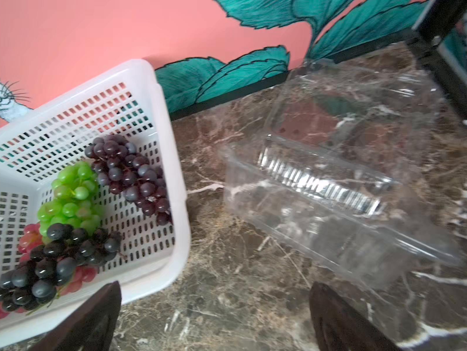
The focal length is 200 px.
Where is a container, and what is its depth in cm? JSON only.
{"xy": [319, 178], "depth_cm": 25.6}
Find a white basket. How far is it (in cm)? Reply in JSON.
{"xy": [2, 173], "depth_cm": 33.1}
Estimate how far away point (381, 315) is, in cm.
20.1
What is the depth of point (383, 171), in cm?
23.9
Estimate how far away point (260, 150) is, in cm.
28.9
